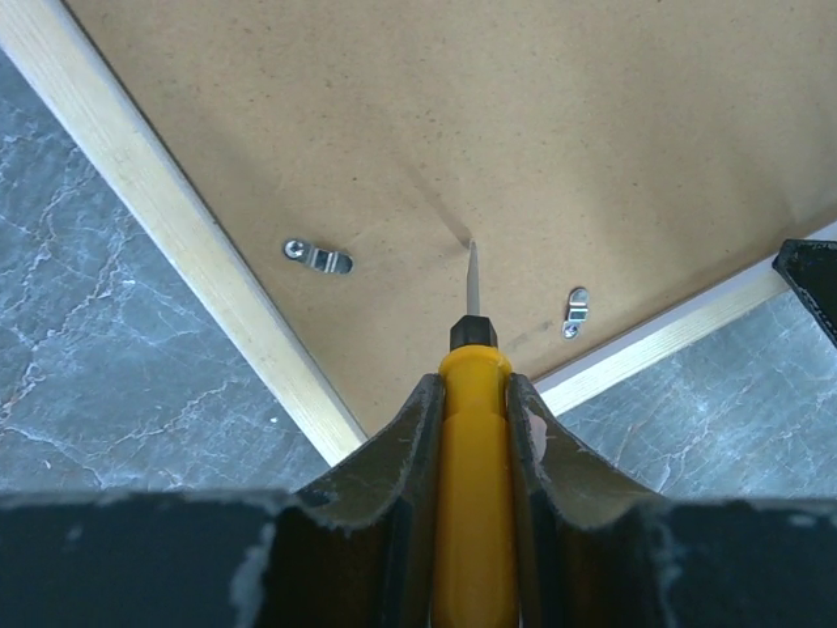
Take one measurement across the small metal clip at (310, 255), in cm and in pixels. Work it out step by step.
Physical span ~ 2.3 cm
Edges: (284, 248), (352, 268)
Span in pixels = sqrt((352 - 284)**2 + (268 - 248)**2) = 71 px
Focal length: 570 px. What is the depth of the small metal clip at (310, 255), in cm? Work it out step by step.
Depth = focal length * physical span / span in pixels = 570 * 2.3 / 71 = 18.5 cm
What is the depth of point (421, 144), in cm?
18.2
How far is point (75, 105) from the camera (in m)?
0.144
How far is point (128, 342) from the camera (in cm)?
19.3
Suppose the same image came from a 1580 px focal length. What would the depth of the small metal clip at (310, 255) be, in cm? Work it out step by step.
Depth = focal length * physical span / span in pixels = 1580 * 2.3 / 71 = 51.2 cm
